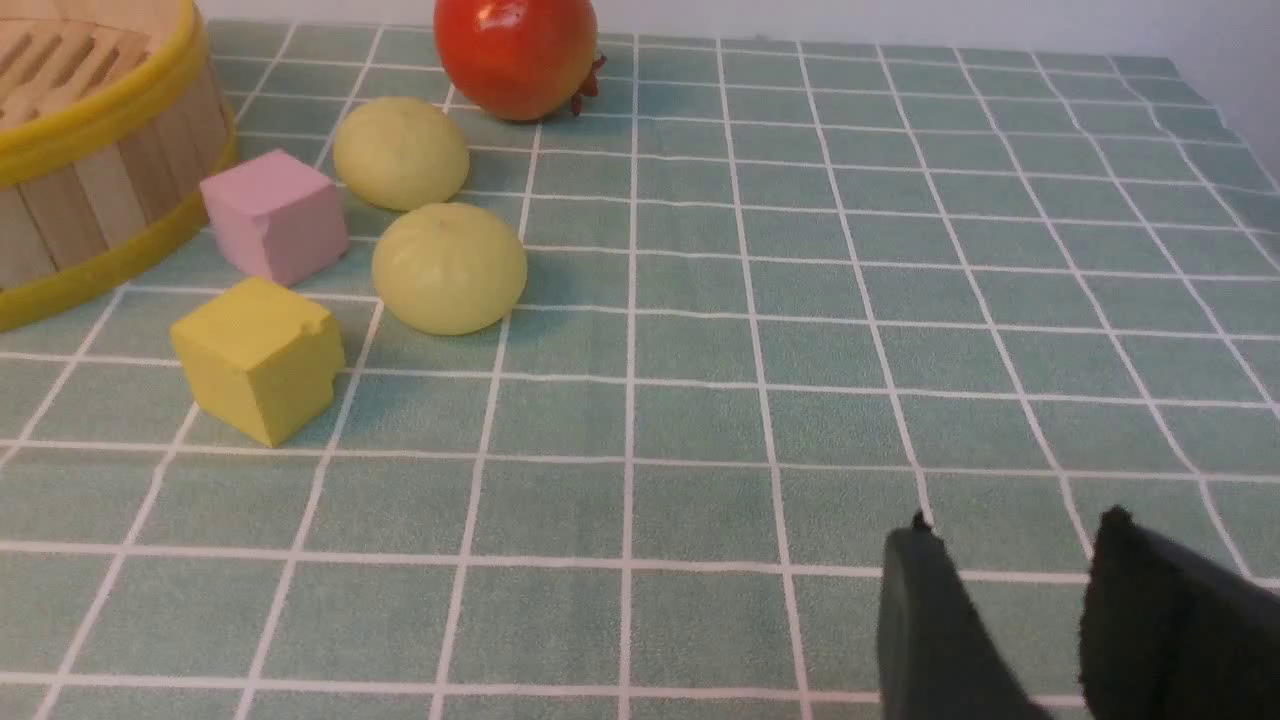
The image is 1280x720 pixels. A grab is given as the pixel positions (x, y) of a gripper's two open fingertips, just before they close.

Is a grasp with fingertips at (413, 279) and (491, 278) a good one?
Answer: No

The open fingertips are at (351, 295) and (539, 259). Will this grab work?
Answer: Yes

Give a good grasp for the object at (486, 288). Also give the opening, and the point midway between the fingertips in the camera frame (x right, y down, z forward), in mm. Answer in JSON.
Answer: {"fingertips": [[360, 309], [546, 284]], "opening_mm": 70, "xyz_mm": [-78, -31, 347]}

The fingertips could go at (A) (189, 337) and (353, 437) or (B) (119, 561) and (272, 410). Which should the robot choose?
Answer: A

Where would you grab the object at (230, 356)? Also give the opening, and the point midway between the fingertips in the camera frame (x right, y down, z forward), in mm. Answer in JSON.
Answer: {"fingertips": [[185, 442], [348, 330]], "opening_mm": 68, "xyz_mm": [-131, 2, 309]}

